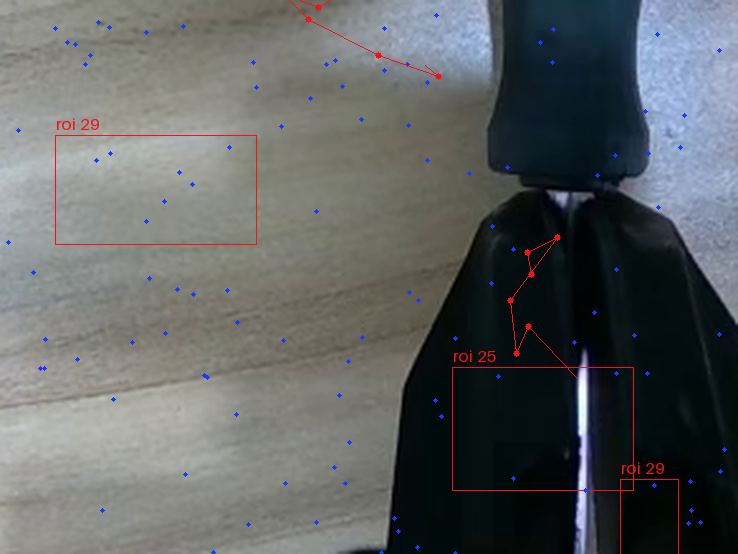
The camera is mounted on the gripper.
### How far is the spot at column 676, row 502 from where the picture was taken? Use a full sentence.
The spot at column 676, row 502 is at a depth of 7.3 cm.

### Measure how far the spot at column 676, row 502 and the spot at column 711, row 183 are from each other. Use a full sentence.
distance from the spot at column 676, row 502 to the spot at column 711, row 183 is roughly 5.8 cm

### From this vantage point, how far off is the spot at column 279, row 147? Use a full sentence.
The spot at column 279, row 147 appears at a camera distance of 12.7 cm.

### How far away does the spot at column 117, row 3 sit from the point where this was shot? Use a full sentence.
The spot at column 117, row 3 appears at a camera distance of 12.9 cm.

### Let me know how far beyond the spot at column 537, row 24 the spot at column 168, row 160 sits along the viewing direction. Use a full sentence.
Along the optical axis, the spot at column 168, row 160 is offset behind the spot at column 537, row 24 by 2.4 cm.

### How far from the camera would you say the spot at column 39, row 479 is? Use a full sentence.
The depth of the spot at column 39, row 479 is 13.5 cm.

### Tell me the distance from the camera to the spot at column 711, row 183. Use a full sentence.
The image puts the spot at column 711, row 183 at a depth of 11.9 cm.

